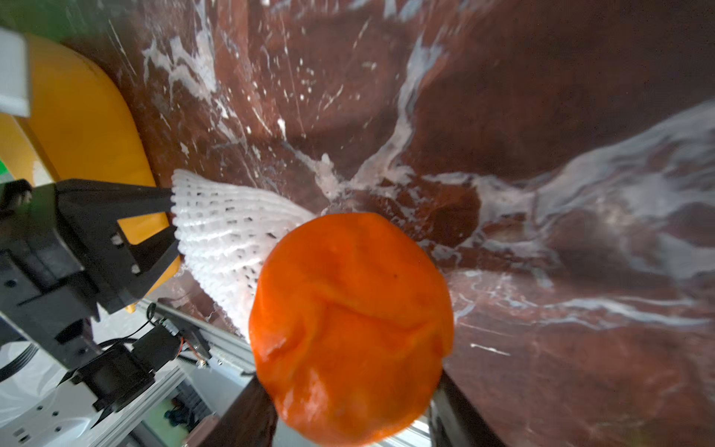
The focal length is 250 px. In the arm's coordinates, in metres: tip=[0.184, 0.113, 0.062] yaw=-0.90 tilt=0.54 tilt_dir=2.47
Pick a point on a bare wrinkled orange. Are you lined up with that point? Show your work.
Bare wrinkled orange: pixel (351, 328)
Where the gripper would land: (404, 272)
Offset right in the picture ≈ 0.003 m
Offset up in the picture ≈ 0.033 m, after correcting for the viewing angle (in raw pixels, the point is below the landing spot)
Picture right, in the arm's axes = (cos(yaw), sin(yaw)) = (cos(-0.90), sin(-0.90)) = (0.622, -0.783)
Picture up, in the arm's axes = (-sin(yaw), cos(yaw)) = (0.783, 0.622)
Move = offset right × picture right + offset up × picture up = 0.003 × (0.622, -0.783) + 0.033 × (0.783, 0.622) = (0.028, 0.018) m
Target = tip + move = (0.184, 0.113) + (0.028, 0.018) = (0.212, 0.131) m
Length of the move = √(0.028² + 0.018²) = 0.033 m
Lined up (within 0.02 m)? 0.033 ≥ 0.02, so no
